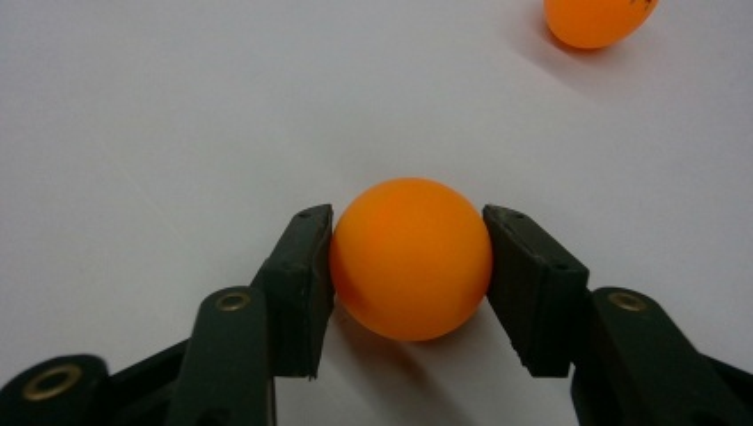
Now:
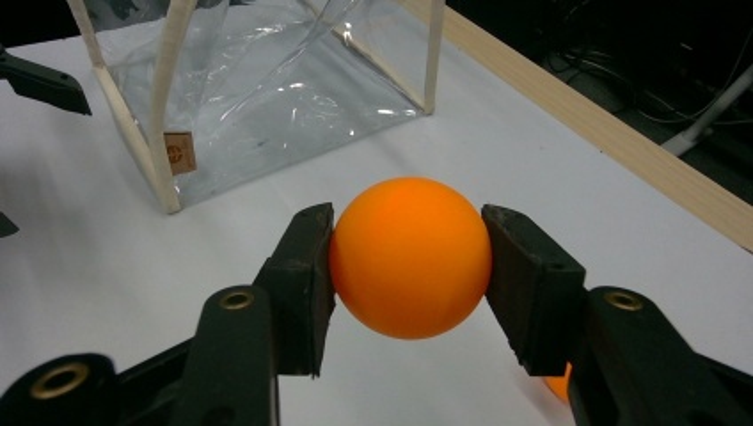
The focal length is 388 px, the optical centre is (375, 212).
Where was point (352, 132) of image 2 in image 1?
out of view
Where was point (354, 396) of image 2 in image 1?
[275, 79]
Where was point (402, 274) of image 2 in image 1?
moved
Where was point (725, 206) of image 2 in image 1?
out of view
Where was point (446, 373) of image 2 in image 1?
[408, 44]
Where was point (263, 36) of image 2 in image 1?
out of view
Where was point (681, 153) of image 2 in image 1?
out of view
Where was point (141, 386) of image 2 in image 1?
on the gripper
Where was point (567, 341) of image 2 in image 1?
on the gripper
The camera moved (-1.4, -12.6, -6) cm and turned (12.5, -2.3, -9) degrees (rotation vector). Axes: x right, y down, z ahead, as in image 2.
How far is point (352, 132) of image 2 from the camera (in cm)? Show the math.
Match in image 1: out of view, so can't triangulate
Depth by eye: about 35.0 cm
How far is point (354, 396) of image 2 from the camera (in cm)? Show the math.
Match in image 1: (275, 79)
Lens distortion: small
Without the rotation = (275, 79) rotated by (-12.5, 2.3, 9) degrees = (310, 157)
Shift in y = 157 - 396 = -239 px
Pixels from centre = 157 - 212 = -55 px
Depth = (focal length * move down - pixels from centre * move ahead) / shift = (388 * (-12.6) - (-55) * (-6)) / (-239) = (-4888.8 - 330) / (-239) = -5218.8 / (-239) = 21.8 cm
